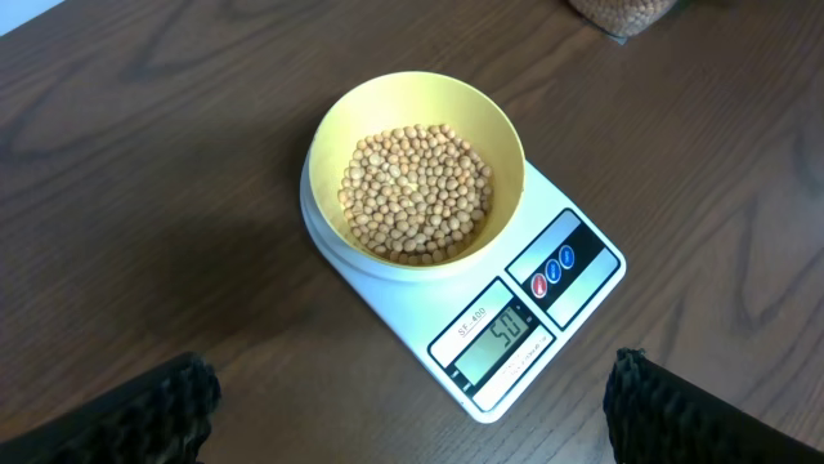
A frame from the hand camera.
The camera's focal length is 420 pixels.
Which horizontal and vertical shift centers the end effector on the bowl at pixel (385, 105)?
1: left by 19 mm, down by 28 mm 2: left by 19 mm, up by 28 mm
Answer: 2
How far are the gripper fingertips from the scale at pixel (412, 307)?
1: 452 mm 2: 728 mm 3: 280 mm 4: 174 mm
Answer: 4
How far do I shift left or right to line up with the beans at pixel (419, 191) (millimetres)?
Answer: right by 2 mm
